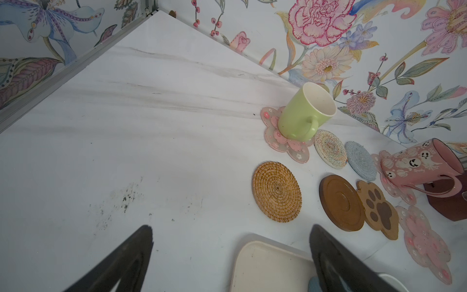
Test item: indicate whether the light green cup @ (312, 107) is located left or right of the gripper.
Right

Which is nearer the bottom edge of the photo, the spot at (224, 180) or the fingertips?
The fingertips

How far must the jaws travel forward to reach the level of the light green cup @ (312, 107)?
23 centimeters

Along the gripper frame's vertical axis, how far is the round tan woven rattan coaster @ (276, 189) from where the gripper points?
13 centimeters down

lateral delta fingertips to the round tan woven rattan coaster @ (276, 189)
9 centimeters to the right

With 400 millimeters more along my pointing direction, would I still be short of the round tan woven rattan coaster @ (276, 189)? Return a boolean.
False

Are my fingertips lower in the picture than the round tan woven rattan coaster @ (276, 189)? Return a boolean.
True

